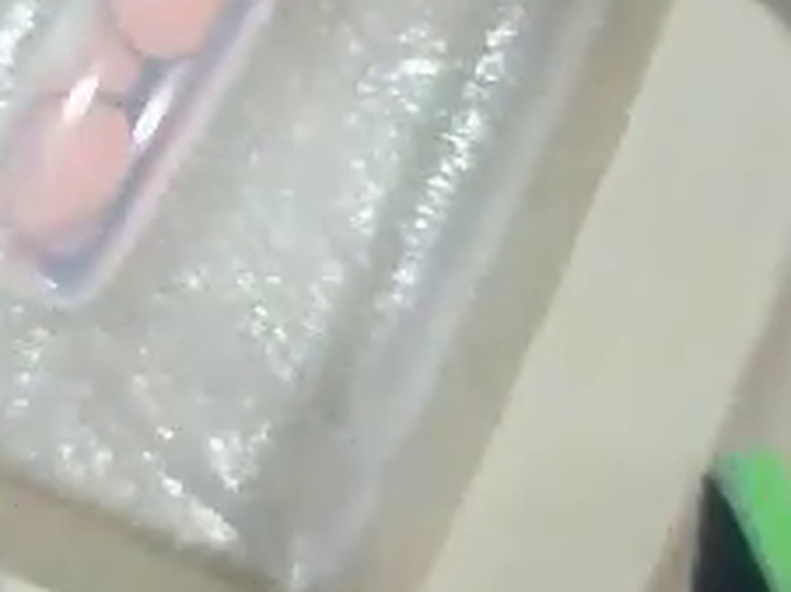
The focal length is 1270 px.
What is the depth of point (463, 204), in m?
0.454
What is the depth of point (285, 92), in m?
0.451
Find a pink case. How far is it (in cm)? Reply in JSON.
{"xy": [127, 78], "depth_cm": 44.7}
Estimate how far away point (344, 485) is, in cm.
44.8
